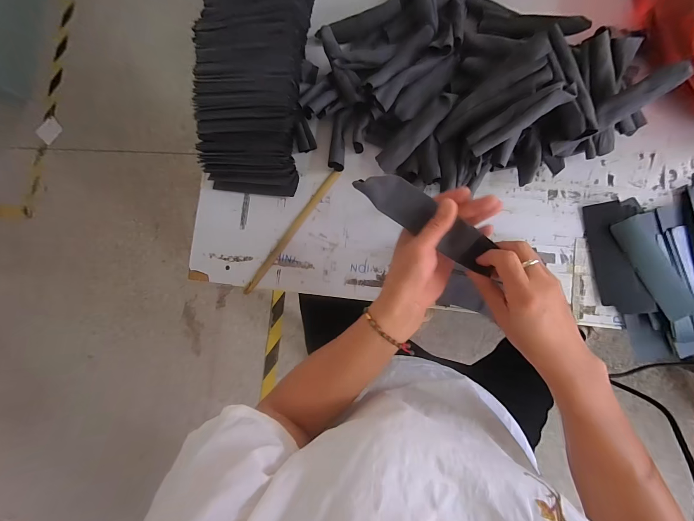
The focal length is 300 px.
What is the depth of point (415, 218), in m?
0.33
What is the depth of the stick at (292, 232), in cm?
51.0
